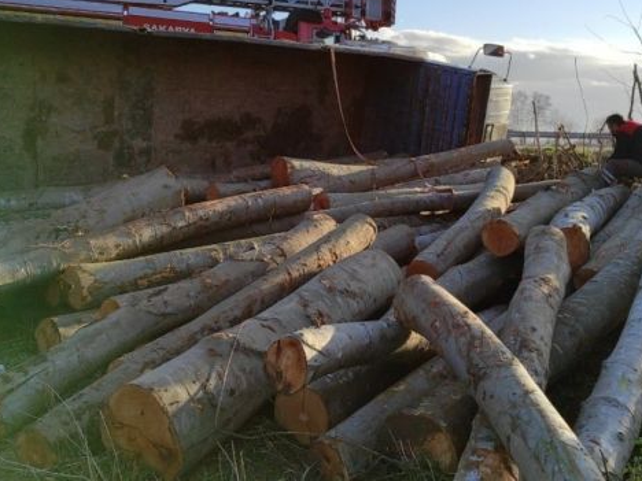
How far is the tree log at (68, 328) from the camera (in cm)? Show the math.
Endpoints: (36, 348), (96, 311)
Actual size ≈ 42.3 cm
Size in the image = sqrt((96 - 36)^2 + (348 - 311)^2) = 70 px
Focal length ≈ 700 px
Depth = focal length * actual size / size in the image = 700 * 42.3 / 70 = 423.0 cm
